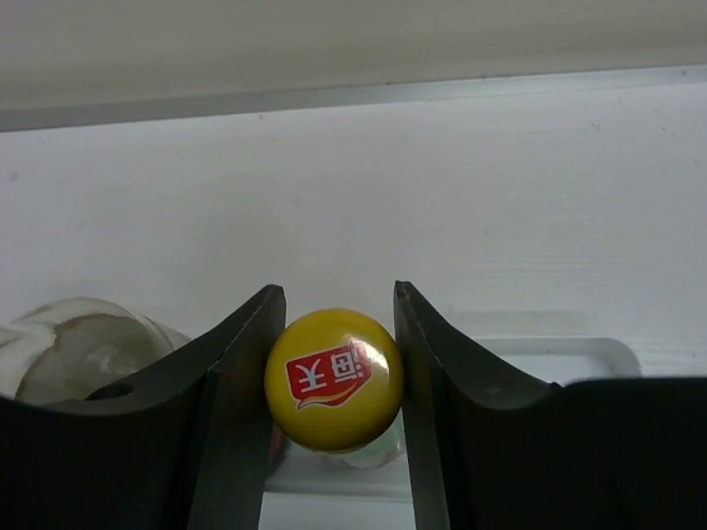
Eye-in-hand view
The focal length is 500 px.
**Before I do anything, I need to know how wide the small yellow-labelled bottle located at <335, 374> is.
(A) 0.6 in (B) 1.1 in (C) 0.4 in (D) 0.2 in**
B

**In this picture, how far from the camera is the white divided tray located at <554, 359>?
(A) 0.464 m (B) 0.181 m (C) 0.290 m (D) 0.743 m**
C

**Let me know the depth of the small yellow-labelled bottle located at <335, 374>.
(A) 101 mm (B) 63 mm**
A

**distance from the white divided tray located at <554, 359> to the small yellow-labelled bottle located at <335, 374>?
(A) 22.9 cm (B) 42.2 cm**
A

